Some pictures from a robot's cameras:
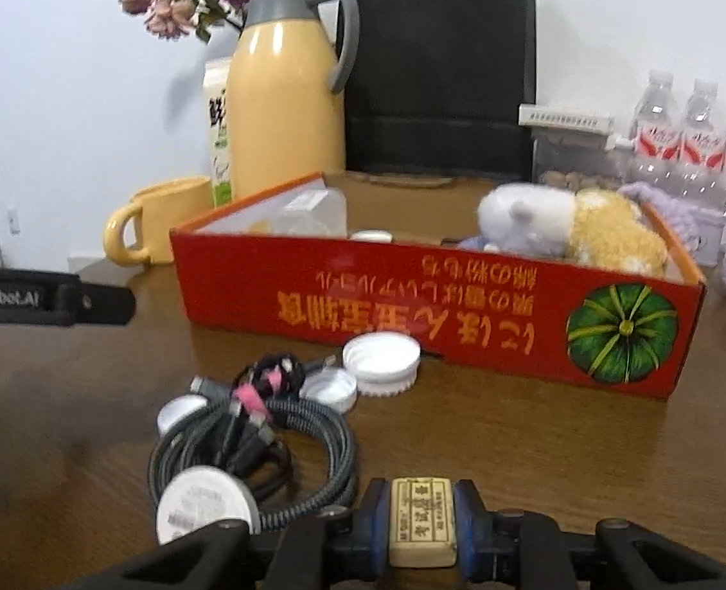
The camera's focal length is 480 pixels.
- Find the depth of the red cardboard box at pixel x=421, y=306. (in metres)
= 0.260
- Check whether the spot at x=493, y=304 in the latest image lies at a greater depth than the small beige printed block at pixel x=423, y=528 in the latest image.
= Yes.
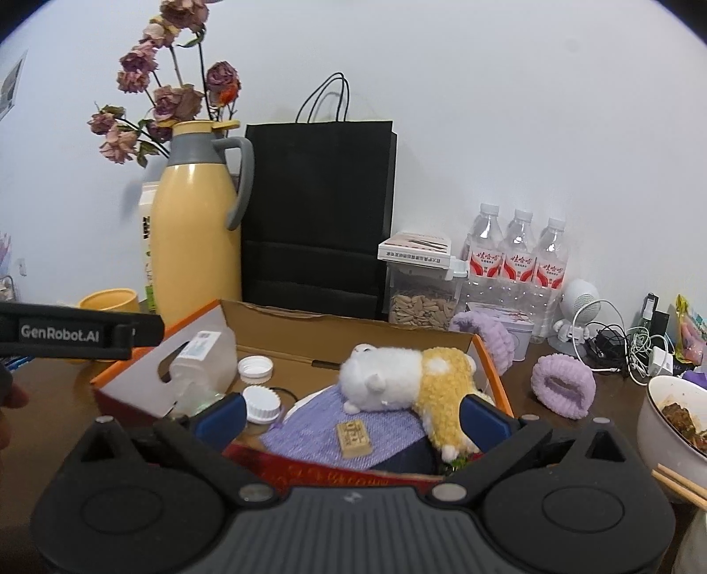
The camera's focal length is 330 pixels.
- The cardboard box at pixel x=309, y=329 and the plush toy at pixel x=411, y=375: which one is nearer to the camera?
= plush toy
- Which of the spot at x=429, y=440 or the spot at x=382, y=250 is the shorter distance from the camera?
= spot at x=429, y=440
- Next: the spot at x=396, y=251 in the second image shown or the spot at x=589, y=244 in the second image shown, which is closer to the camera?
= spot at x=396, y=251 in the second image shown
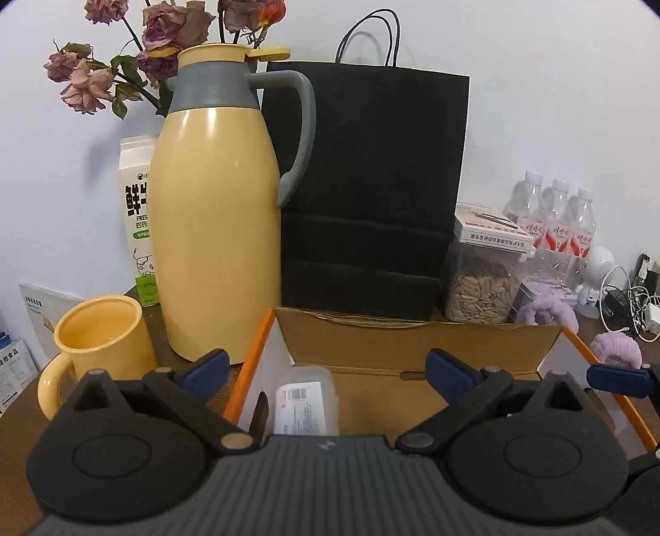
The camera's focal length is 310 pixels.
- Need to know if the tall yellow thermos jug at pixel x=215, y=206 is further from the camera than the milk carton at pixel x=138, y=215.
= No.
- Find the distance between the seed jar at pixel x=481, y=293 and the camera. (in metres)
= 0.383
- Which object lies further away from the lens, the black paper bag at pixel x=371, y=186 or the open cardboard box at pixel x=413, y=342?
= black paper bag
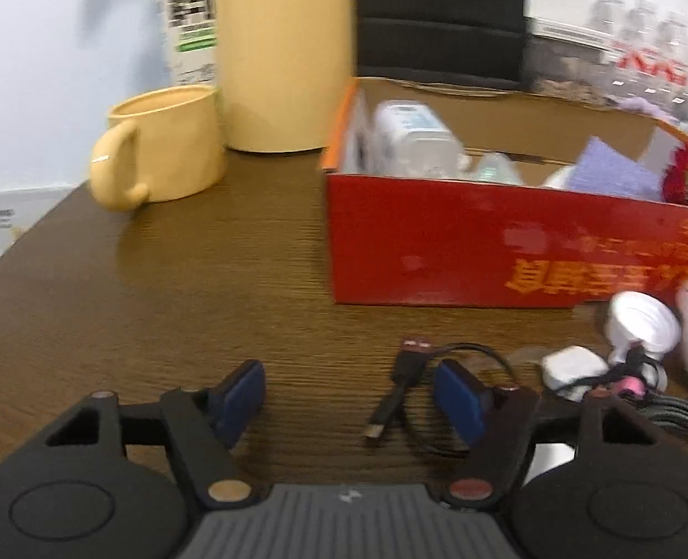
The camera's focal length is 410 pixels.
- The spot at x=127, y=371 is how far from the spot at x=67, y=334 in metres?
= 0.055
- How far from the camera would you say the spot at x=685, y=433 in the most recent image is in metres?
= 0.125
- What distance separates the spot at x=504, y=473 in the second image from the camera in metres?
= 0.062
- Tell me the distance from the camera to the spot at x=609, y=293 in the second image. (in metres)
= 0.517
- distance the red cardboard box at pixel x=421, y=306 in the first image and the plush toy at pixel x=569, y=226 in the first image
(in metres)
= 0.130
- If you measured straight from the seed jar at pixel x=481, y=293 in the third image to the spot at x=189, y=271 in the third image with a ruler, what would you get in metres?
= 0.357
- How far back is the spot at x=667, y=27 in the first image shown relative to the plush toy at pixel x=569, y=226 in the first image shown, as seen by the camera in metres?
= 0.169
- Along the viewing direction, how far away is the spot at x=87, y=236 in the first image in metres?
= 1.158
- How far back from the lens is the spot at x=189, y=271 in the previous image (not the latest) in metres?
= 0.259
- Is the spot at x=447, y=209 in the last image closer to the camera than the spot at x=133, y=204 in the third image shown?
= Yes.
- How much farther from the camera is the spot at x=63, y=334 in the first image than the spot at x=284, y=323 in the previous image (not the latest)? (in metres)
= 0.066
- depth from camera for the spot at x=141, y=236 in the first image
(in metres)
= 0.485
